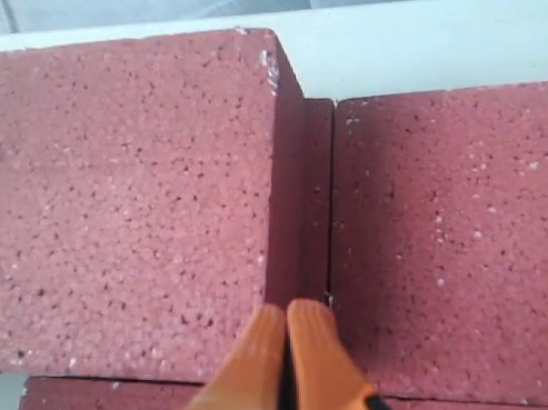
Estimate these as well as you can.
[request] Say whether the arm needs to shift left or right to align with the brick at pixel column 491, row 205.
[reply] right
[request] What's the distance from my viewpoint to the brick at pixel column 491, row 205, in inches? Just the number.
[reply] 8.0
